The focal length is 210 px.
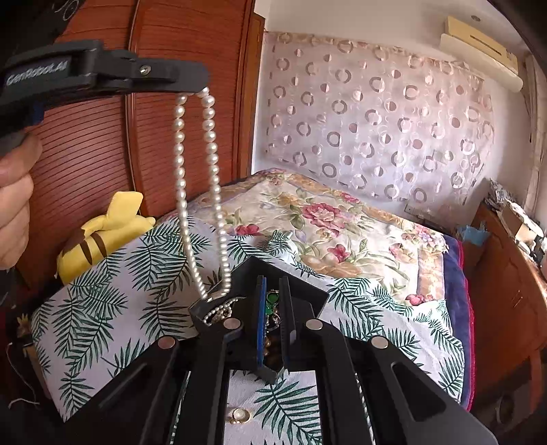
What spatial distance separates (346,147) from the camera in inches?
70.35

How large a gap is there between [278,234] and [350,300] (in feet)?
1.697

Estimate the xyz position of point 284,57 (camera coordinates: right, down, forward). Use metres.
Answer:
(0.127, -1.746, 1.591)

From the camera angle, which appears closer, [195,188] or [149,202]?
[149,202]

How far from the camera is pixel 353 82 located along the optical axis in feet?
4.724

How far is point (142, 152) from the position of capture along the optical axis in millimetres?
746

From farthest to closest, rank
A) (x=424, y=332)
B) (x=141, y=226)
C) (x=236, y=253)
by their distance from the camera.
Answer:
(x=141, y=226) > (x=236, y=253) > (x=424, y=332)

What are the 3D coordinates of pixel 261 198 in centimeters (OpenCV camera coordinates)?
(-6.2, -17.6, 113.9)

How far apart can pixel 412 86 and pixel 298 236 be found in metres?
1.678

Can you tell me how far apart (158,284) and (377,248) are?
918 millimetres

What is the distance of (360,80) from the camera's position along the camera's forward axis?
4.576ft

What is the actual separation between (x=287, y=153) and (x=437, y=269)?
5.912 feet

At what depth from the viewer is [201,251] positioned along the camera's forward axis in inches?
15.28

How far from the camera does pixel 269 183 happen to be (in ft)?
4.217

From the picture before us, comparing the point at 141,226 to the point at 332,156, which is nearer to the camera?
the point at 141,226

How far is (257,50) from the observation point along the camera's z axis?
5.081 feet

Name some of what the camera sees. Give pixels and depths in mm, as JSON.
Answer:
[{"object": "yellow plush toy", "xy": [106, 233], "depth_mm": 523}, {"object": "black jewelry tray", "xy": [301, 288], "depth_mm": 274}, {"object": "leaf-print cloth", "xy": [113, 291], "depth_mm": 278}, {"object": "floral bedspread", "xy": [342, 226], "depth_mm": 1039}, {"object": "wooden wardrobe", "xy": [103, 154], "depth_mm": 602}]

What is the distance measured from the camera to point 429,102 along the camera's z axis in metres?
1.157
